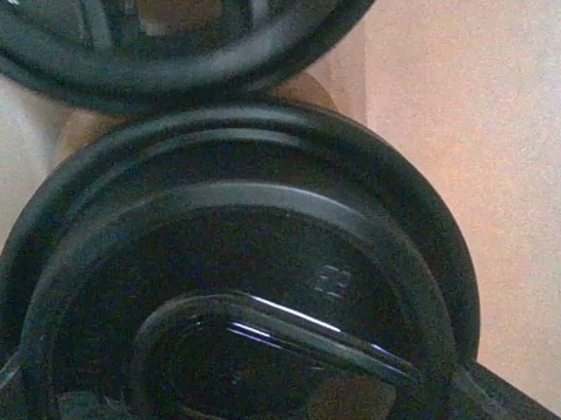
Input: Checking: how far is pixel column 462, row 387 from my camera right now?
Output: approximately 0.088 m
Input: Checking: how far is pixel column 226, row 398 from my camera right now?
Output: approximately 0.094 m
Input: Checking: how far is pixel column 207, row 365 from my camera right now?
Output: approximately 0.091 m
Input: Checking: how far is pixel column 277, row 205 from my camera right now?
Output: approximately 0.083 m
